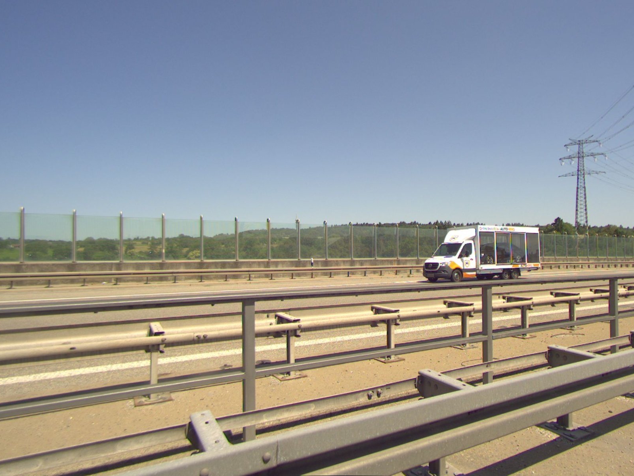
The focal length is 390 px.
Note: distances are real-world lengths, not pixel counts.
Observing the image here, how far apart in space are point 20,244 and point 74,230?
218cm

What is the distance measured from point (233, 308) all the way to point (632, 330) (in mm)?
8517

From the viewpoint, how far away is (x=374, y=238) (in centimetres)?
2800

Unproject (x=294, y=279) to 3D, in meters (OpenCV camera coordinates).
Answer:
(-1.22, 2.26, 21.95)

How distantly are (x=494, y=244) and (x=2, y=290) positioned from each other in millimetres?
23641

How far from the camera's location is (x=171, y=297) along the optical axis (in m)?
13.4

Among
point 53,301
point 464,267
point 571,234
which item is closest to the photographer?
point 53,301

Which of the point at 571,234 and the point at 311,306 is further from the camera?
the point at 571,234

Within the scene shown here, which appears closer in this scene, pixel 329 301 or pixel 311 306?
pixel 311 306

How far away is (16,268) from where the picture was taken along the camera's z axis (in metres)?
19.0

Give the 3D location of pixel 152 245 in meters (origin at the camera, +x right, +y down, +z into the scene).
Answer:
(-8.87, 0.39, 21.79)

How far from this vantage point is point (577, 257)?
130 feet

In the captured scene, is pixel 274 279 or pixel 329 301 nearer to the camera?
pixel 329 301

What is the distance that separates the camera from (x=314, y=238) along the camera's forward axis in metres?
61.3

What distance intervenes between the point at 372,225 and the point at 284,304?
17900 mm

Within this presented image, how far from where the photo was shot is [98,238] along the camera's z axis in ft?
67.5

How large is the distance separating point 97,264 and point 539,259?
24.9m

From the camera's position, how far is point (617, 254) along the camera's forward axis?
4353cm

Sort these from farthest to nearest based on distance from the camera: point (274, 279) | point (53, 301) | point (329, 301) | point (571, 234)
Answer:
point (571, 234) > point (274, 279) > point (53, 301) > point (329, 301)

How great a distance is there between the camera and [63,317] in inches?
365

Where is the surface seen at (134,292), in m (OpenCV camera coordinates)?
(-6.99, 2.02, 15.53)

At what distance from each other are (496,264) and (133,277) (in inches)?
777

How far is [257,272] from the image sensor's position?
947 inches
